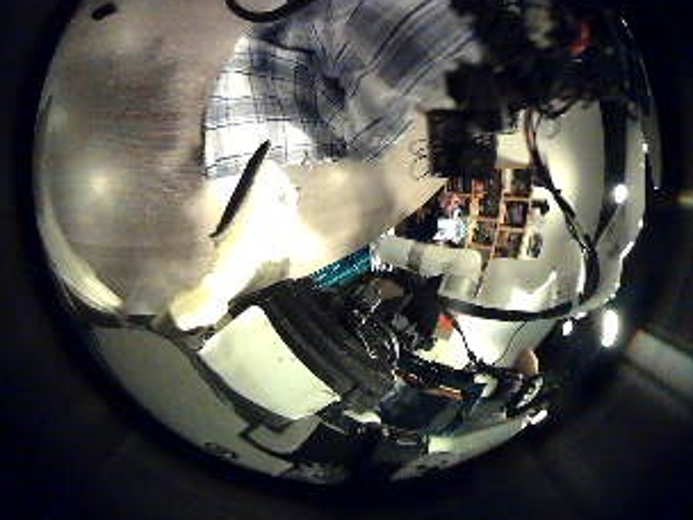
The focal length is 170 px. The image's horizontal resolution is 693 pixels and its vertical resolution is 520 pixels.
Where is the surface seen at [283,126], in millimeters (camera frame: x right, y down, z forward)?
(-75, -141, 146)

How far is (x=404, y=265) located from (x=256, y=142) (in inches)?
20.13

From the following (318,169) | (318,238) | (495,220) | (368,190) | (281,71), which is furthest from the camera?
(495,220)

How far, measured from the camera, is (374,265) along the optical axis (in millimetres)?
623

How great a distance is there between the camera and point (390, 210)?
429 mm

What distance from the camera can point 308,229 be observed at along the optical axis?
0.27 meters

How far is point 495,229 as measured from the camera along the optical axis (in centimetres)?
183.9

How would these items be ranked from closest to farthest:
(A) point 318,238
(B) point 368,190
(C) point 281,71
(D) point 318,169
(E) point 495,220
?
(C) point 281,71, (D) point 318,169, (A) point 318,238, (B) point 368,190, (E) point 495,220

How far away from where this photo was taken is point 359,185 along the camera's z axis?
1.025 ft

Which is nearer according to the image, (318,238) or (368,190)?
(318,238)

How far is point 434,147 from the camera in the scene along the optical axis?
0.396ft

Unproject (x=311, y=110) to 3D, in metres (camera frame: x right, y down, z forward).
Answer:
(-0.048, -0.180, 0.157)

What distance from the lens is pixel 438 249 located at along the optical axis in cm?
47.8

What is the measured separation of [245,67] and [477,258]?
60.9 cm

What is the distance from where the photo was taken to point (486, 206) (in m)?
1.92

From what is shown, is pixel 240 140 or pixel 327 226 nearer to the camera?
pixel 240 140

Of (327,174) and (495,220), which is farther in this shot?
(495,220)

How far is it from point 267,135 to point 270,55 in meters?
0.10

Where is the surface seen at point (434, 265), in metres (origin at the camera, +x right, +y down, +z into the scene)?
(0.238, 0.032, 0.474)

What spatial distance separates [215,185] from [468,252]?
0.56 m

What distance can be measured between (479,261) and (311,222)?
45.1cm

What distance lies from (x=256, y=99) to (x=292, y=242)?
20.1 cm

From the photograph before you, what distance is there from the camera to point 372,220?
1.266ft
